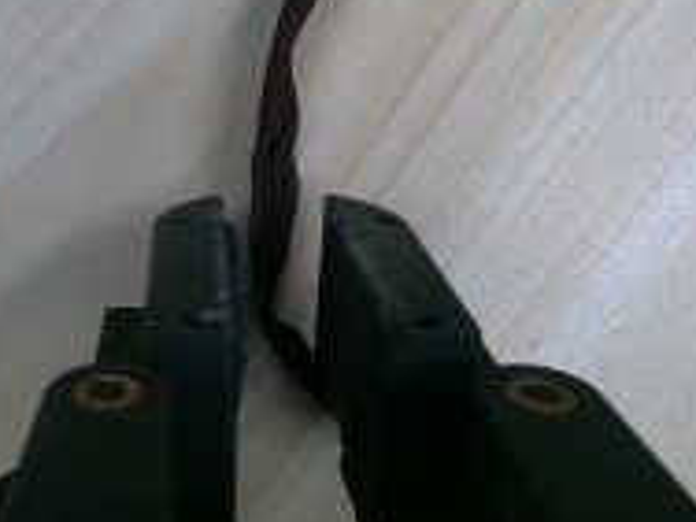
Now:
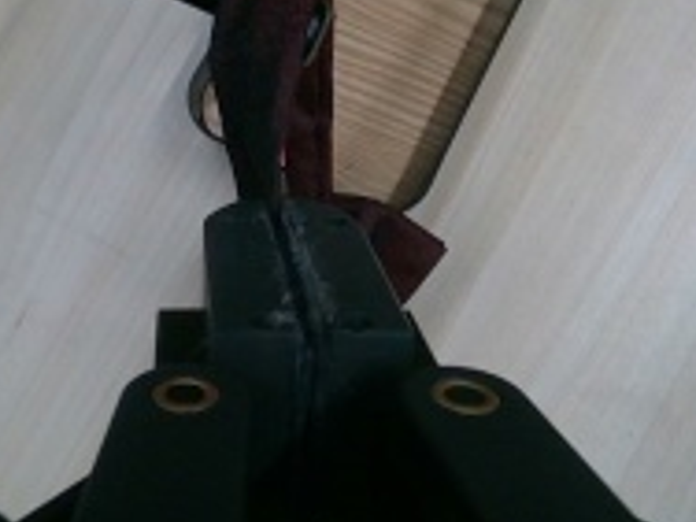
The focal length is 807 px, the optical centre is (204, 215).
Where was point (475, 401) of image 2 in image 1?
on the gripper
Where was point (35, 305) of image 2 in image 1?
out of view
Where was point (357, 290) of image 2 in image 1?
on the gripper
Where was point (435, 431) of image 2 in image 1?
on the gripper
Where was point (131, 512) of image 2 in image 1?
on the gripper
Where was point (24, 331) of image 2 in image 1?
out of view
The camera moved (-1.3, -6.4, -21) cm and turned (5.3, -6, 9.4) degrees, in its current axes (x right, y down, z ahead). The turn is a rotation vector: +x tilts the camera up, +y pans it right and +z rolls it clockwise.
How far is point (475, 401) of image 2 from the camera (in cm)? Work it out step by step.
Same point in image 1: it moves with the camera, so can't triangulate
Depth ~ 7.6 cm
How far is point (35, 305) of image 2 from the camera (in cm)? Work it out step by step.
Same point in image 1: out of view, so can't triangulate
Depth ~ 34.0 cm
